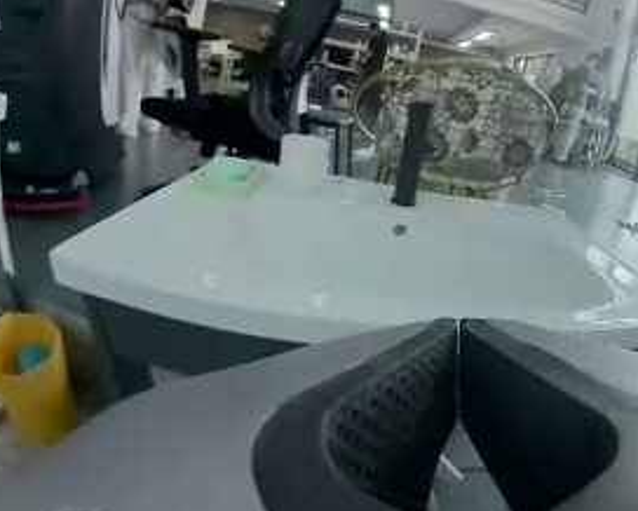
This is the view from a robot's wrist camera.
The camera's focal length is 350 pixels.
Q: Looking at this photo, what's the depth of the sink at 336,251 (m)?
A: That's 0.435 m.
Q: Find the real distance, not the image one, between the spot at pixel 308,273 and the sink at 336,251. (Unit: m)
A: Looks like 0.060 m.
Q: How much distance separates the camera from the spot at pixel 219,324 (m)?
A: It's about 0.335 m away.
